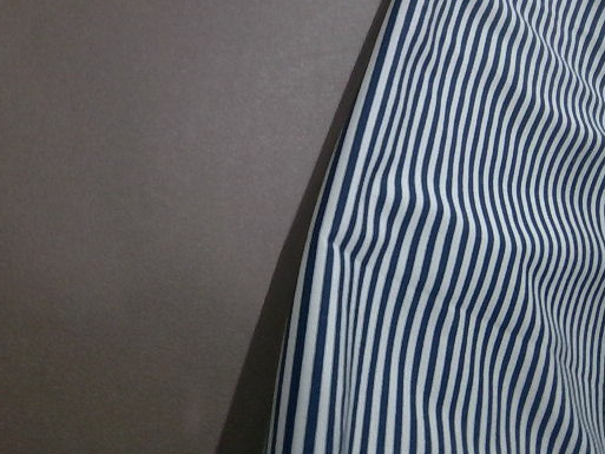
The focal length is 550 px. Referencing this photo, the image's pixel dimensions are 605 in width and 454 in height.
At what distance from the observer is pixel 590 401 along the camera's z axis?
0.242 m

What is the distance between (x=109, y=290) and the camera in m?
0.151

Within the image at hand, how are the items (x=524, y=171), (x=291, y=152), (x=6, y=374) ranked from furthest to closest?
(x=524, y=171) → (x=291, y=152) → (x=6, y=374)

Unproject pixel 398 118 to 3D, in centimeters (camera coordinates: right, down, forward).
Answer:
(3.7, -4.2, 21.2)

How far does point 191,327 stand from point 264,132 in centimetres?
6.9

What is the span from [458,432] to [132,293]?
0.122 metres

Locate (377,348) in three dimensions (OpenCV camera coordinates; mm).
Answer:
(25, 41, 186)

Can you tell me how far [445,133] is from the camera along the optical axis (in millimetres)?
224

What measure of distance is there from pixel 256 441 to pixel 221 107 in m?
0.106

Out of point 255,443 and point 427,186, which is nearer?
point 255,443

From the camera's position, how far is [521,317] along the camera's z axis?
0.220 meters

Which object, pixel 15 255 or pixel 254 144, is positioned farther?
pixel 254 144

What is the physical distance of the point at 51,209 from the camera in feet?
0.479

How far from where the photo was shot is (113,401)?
148 mm

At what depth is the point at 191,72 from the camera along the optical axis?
6.88 inches

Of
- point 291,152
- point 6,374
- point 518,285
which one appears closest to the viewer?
point 6,374

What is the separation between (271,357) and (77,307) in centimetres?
6.2

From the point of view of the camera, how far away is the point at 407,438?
18.3 centimetres

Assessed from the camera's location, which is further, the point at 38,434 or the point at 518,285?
the point at 518,285

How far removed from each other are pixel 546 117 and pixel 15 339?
0.768 ft

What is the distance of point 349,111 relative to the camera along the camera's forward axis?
206 mm

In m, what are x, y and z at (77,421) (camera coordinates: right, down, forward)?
(-0.059, 0.051, 0.142)

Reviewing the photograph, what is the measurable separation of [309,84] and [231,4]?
0.039 m
